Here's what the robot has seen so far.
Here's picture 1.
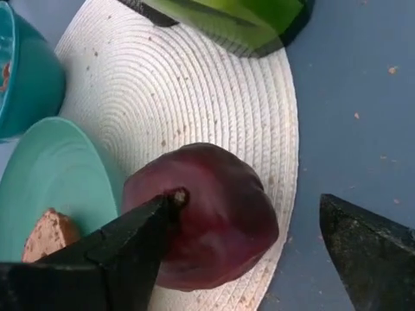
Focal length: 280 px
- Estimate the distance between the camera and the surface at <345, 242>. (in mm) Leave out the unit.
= 85
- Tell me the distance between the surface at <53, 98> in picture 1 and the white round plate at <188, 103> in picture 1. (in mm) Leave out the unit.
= 185
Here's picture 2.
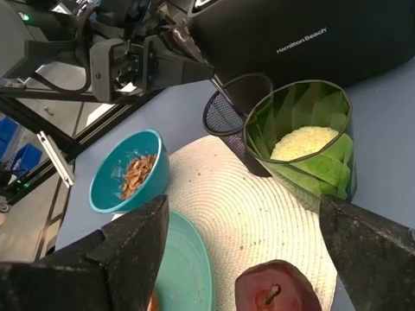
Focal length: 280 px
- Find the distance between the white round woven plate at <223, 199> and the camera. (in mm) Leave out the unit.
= 372
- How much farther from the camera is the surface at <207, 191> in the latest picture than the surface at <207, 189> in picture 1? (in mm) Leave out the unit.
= 298
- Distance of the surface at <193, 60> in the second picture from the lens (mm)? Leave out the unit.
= 317
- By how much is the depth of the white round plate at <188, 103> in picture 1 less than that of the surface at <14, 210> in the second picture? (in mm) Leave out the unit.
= 3163
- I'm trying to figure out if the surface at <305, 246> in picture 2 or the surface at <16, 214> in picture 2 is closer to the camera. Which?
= surface at <305, 246> in picture 2
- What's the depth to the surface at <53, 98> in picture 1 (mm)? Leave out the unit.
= 305
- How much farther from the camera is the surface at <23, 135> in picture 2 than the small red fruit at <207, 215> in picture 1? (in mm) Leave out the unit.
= 3743
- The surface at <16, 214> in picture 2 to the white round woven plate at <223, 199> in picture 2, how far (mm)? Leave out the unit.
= 3664
